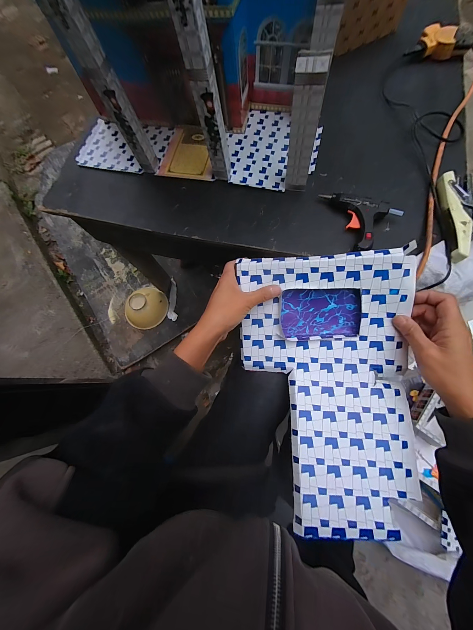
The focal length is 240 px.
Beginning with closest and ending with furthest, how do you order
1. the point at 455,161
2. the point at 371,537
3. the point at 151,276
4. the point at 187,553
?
the point at 187,553
the point at 371,537
the point at 455,161
the point at 151,276

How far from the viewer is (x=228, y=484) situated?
0.36 metres

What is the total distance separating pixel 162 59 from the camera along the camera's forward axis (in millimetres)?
446

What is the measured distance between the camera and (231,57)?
1.355 ft

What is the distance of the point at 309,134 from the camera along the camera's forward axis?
0.38 metres

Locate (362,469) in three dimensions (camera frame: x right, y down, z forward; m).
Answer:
(0.172, 0.210, 0.324)

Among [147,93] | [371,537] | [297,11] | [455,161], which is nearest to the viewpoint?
[371,537]

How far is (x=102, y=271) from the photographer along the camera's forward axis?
3.447ft

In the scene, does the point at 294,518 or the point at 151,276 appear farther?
the point at 151,276

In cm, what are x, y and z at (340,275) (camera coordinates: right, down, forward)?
(14.7, -5.6, 33.7)

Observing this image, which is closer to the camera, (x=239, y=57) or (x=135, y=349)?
(x=239, y=57)

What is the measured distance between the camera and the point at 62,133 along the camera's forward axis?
4.409 feet

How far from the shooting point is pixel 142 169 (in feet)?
1.75

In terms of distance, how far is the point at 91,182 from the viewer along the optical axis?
0.53 metres

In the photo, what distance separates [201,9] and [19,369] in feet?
3.57

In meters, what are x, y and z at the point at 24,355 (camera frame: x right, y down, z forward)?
(-0.781, 0.150, 0.882)

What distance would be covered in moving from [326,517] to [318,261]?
1.112ft

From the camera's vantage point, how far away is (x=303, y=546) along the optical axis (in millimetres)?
396

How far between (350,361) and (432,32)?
0.76 metres

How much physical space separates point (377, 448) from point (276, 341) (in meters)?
0.20

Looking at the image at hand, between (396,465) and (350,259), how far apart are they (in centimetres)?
28.7

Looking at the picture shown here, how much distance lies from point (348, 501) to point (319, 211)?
0.46 meters
